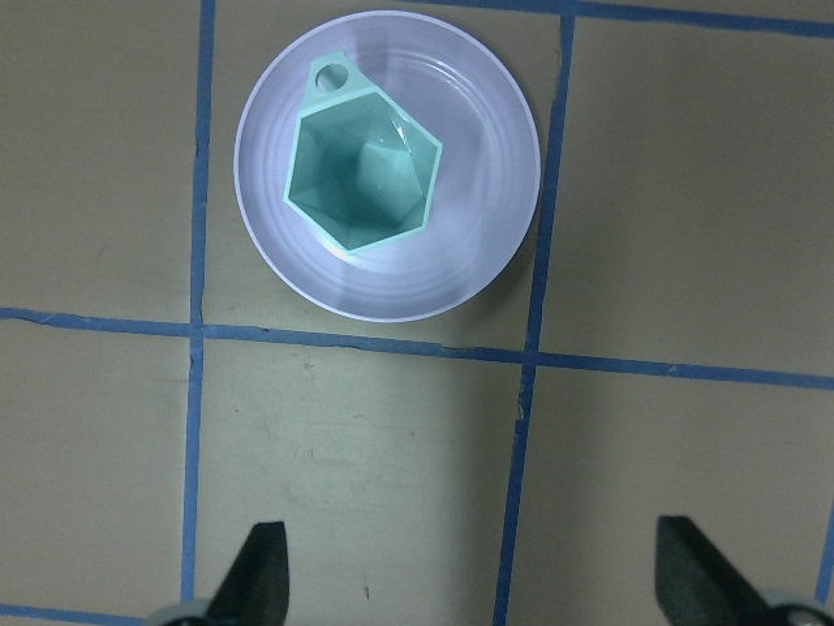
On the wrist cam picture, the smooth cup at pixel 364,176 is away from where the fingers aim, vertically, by 123 mm up.
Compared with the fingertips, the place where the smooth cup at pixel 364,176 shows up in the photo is higher.
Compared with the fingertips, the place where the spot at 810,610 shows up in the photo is lower.
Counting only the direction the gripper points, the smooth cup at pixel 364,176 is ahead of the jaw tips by 272 mm.
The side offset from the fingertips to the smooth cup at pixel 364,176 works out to 53 mm left.
